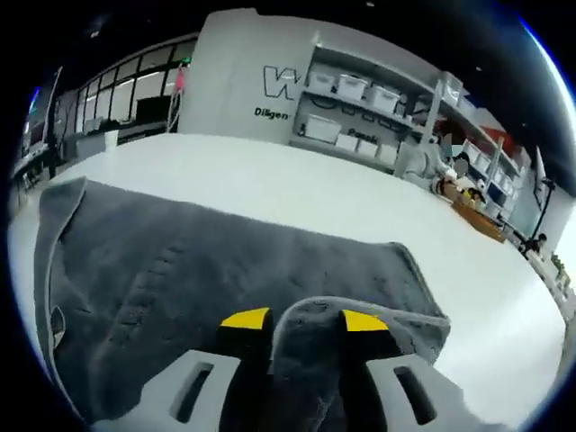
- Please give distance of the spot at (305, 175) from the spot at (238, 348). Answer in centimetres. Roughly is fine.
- 47 cm
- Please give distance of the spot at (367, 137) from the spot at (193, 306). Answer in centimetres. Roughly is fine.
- 271 cm
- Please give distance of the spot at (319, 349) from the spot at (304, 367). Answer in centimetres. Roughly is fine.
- 2 cm
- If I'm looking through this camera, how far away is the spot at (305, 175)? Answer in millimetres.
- 501 mm
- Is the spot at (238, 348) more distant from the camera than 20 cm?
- no
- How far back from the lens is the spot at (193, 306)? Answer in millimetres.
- 118 mm
